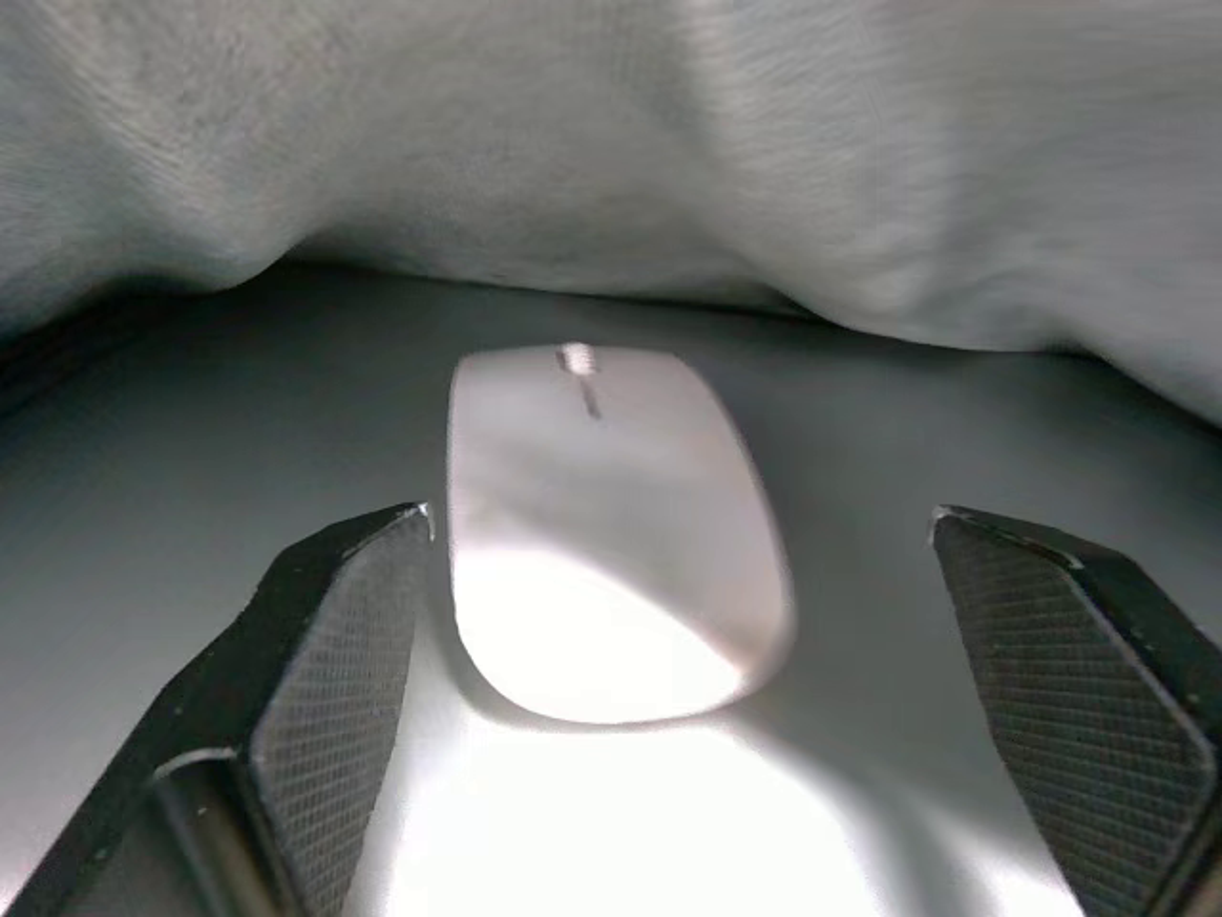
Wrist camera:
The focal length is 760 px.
- the mouse physical width (millimetres): 56
